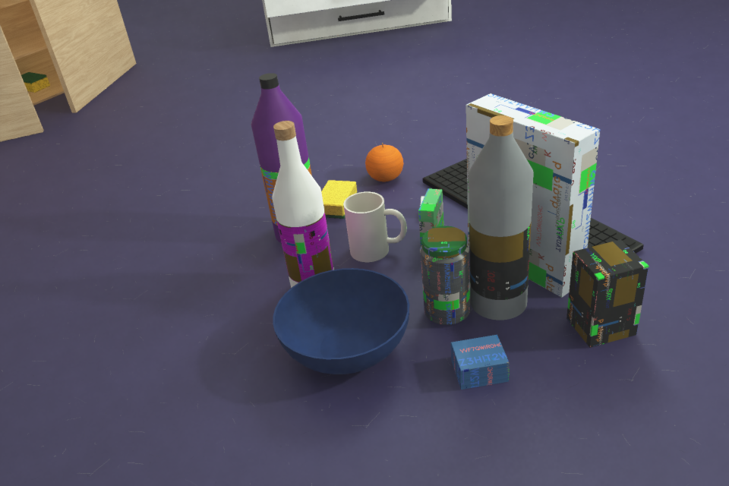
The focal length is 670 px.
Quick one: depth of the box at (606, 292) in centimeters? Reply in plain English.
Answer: Relative to the camera, the box at (606, 292) sits at a depth of 90 centimeters.
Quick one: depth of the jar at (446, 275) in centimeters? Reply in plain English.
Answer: Relative to the camera, the jar at (446, 275) sits at a depth of 96 centimeters.
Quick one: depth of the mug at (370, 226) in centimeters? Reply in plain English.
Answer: Relative to the camera, the mug at (370, 226) sits at a depth of 113 centimeters.
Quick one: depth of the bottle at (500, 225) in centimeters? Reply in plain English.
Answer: Relative to the camera, the bottle at (500, 225) sits at a depth of 92 centimeters.
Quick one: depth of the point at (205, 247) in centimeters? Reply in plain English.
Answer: Relative to the camera, the point at (205, 247) sits at a depth of 127 centimeters.
